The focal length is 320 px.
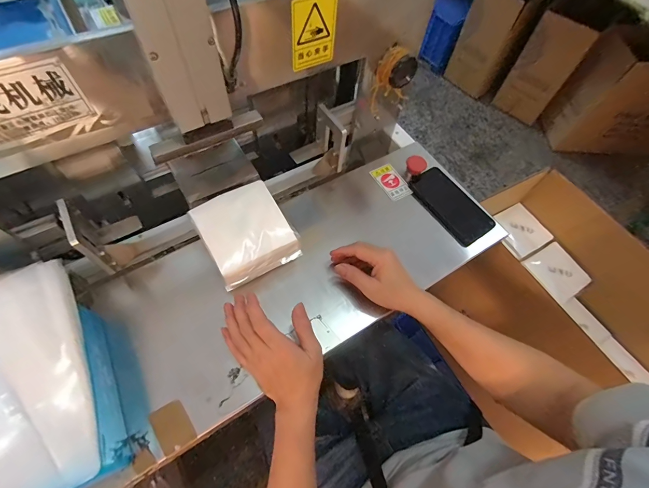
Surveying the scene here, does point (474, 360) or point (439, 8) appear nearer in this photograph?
point (474, 360)

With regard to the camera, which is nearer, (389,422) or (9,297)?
(9,297)

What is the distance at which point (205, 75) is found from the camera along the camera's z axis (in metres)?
0.33

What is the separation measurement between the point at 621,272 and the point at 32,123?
3.225 feet

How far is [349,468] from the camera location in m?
0.53

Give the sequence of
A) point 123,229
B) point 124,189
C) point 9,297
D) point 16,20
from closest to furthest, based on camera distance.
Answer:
1. point 9,297
2. point 123,229
3. point 124,189
4. point 16,20

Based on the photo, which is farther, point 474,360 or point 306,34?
point 474,360

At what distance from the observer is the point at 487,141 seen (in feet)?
5.89

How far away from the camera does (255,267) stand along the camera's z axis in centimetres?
44.6

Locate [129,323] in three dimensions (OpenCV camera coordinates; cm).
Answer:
(-31.1, 12.7, 50.9)

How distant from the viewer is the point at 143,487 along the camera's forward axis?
52.4 cm

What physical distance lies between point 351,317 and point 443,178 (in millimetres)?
329

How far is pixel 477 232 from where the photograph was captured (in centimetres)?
55.7

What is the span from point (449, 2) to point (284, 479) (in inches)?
89.68

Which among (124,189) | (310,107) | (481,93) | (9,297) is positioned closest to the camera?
(9,297)

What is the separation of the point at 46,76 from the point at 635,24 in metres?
1.81

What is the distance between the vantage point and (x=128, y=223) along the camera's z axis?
480 mm

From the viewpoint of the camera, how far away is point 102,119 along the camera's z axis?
1.072 ft

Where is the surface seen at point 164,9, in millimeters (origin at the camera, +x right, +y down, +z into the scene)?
(-133, -194, 264)

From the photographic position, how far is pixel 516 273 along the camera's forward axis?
0.59m

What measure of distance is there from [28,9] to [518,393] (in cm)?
134.8

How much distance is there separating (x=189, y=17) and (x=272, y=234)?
26.0 centimetres

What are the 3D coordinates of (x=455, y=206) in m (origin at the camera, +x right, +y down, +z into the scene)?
(0.241, -0.068, 0.584)
